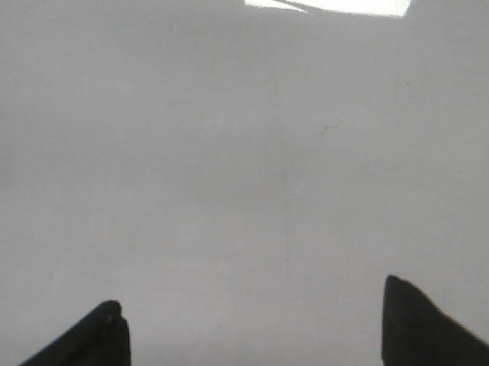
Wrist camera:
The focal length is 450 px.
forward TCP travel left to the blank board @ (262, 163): 20.0 centimeters
